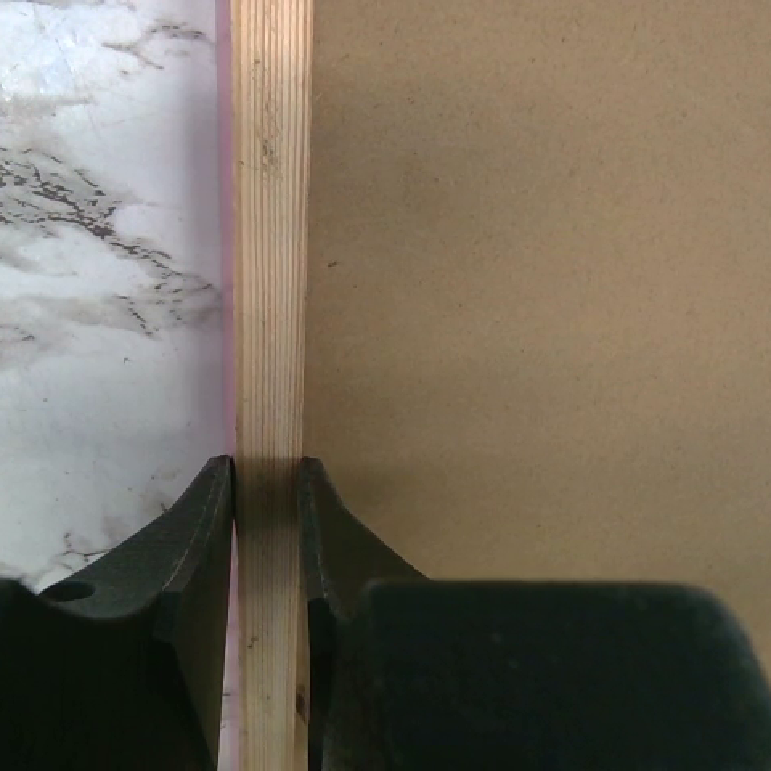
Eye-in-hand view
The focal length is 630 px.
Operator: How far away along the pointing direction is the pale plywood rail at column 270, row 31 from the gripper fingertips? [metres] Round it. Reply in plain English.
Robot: Along where the gripper points, the separation between its tips and the pale plywood rail is 0.05 m.
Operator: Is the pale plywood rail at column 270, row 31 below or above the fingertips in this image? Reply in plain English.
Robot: The pale plywood rail at column 270, row 31 appears above the fingertips in the image.
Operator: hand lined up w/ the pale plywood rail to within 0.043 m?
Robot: no
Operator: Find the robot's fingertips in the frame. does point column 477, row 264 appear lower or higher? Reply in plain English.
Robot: In the frame, point column 477, row 264 appears higher than the robot's fingertips.
